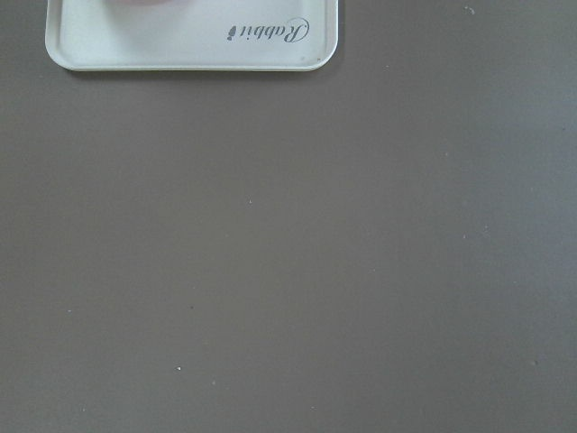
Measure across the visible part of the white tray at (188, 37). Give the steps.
Real size ≈ 30.8 cm
Edges: (45, 35), (338, 35)
Size in pixels = 338 − 45 = 293 px
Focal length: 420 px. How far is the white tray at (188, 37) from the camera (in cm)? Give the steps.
Depth = focal length × real size / size in pixels = 420 × 30.8 / 293 = 44.2 cm
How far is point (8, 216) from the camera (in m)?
0.430
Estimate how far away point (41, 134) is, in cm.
43.8
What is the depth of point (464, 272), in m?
0.427
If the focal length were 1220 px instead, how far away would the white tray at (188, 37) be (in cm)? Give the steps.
Depth = focal length × real size / size in pixels = 1220 × 30.8 / 293 = 128.2 cm
